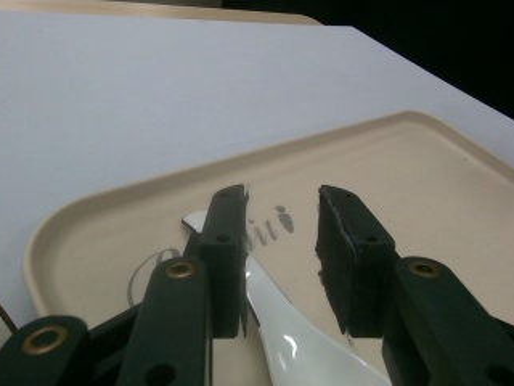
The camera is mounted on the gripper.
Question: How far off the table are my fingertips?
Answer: 60 mm

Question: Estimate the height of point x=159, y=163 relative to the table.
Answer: 0 mm

